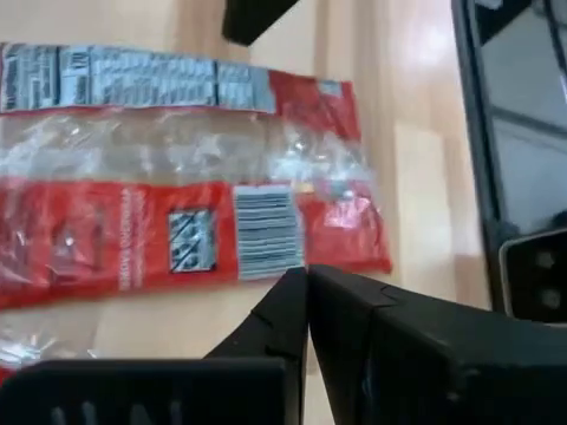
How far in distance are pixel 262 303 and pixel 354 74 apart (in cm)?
16.8

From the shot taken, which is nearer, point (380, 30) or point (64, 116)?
point (64, 116)

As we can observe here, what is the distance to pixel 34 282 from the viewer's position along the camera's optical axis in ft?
0.403

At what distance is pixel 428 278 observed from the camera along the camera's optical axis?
184 millimetres

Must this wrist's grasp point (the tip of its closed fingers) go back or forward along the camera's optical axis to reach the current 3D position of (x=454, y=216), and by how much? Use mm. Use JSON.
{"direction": "forward", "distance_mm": 95}

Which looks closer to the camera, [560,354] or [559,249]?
[560,354]

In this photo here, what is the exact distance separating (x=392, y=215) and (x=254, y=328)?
0.452ft

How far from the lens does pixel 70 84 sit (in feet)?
0.479

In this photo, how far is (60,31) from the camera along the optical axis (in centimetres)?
15.7

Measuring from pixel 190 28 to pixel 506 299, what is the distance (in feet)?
0.668

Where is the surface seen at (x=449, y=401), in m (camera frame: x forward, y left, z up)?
(0.036, -0.015, -0.018)

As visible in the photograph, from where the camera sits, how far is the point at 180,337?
14.1cm

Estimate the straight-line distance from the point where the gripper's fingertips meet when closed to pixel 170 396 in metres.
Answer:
0.076

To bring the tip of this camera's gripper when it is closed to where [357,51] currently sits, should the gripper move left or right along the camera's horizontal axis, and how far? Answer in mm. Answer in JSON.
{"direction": "right", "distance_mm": 35}

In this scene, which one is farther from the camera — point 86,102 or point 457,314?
point 86,102

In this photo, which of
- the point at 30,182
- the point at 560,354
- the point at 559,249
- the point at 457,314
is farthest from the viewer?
the point at 559,249

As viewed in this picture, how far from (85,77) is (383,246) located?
0.147 m

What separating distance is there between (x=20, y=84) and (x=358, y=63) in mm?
163

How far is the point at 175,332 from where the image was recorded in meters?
0.142

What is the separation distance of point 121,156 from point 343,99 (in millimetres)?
113

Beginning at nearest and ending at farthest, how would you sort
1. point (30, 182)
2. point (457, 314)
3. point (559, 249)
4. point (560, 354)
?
1. point (560, 354)
2. point (457, 314)
3. point (30, 182)
4. point (559, 249)

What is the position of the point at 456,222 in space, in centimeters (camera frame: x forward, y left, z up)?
(20.4, -9.1, -0.5)

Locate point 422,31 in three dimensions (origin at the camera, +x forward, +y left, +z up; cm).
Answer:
(24.3, -8.7, 11.4)

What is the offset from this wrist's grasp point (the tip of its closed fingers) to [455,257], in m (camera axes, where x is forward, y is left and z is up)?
(0.085, -0.080, -0.003)

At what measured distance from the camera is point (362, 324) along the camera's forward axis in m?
0.066

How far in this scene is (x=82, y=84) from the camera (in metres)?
0.147

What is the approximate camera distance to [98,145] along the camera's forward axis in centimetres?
14.4
